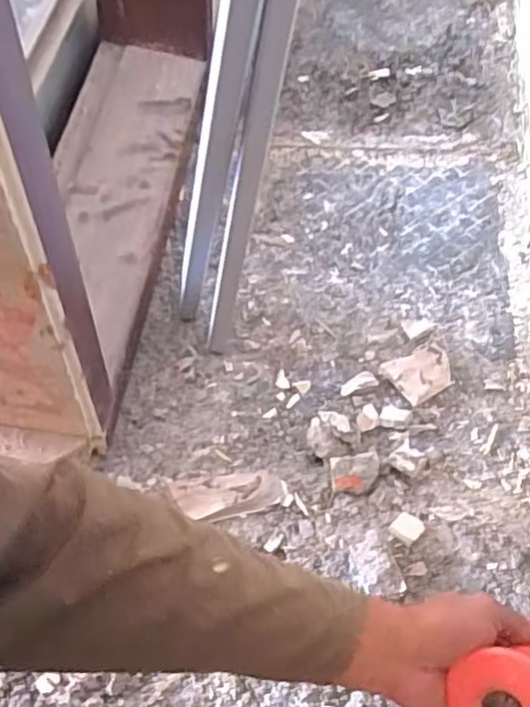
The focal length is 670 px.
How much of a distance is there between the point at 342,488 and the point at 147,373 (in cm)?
24.7

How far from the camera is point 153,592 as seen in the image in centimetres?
34.0

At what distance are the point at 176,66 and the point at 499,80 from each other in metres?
0.433

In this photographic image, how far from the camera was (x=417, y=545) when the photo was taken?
1.817 ft

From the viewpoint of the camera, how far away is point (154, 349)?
0.739 meters

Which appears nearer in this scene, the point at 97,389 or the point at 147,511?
the point at 147,511

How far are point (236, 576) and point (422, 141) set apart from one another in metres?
0.708

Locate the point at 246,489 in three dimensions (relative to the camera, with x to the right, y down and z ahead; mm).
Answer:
(-17, 126, 605)

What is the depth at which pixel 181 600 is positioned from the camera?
34.7 centimetres

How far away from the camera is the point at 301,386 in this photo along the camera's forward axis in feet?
2.238

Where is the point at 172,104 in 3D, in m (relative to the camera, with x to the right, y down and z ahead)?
(-0.107, -0.296, 0.909)

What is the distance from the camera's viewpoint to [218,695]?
1.661ft

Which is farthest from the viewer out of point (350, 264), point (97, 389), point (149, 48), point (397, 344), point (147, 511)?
point (149, 48)

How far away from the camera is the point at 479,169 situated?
0.859 meters

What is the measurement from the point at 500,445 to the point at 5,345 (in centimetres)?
42.5

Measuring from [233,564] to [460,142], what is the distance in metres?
0.708

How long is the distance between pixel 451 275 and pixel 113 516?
526 millimetres

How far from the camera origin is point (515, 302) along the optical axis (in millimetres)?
716

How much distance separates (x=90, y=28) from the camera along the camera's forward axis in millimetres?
982

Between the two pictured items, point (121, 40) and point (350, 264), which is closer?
point (350, 264)

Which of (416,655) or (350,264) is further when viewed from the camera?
(350,264)

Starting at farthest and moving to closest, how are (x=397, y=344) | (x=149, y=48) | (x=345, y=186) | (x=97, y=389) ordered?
(x=149, y=48)
(x=345, y=186)
(x=397, y=344)
(x=97, y=389)

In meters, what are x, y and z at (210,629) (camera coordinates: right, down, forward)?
(-0.031, 0.151, 0.352)
